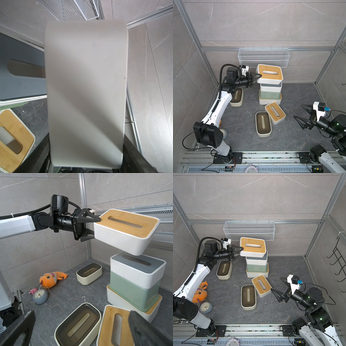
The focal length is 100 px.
[request] Roughly how far is the held bamboo-lid box located at (122, 239) from the surface at (82, 309) in the actual scene? Measure in centimetres.
[reply] Approximately 34.1 centimeters
[request] In this picture, how far from the camera is the grey-blue lid box located at (137, 270)? Measure in centimetres.
[reply] Approximately 34.7 centimeters
[request] Does the surface at (12, 339) appear closer to the camera than the held bamboo-lid box located at (122, 239) in this picture? (yes/no)
[reply] Yes
[request] The surface at (94, 298) — depth? Measure in centimetres.
[reply] Approximately 58.5 centimeters
[request] How far is the surface at (94, 298) to the surface at (78, 305)? Measure in centimetres.
[reply] Approximately 10.2 centimeters
